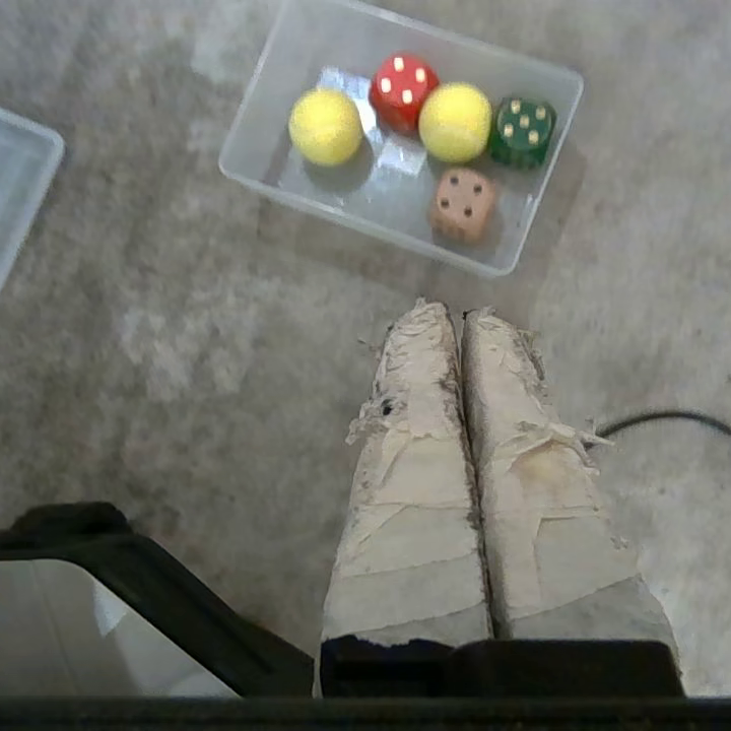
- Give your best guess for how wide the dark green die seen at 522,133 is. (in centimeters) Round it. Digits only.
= 5
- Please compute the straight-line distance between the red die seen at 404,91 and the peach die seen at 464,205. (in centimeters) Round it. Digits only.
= 11
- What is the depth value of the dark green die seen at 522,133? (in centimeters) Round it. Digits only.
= 55
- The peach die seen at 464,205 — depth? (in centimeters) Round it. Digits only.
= 55
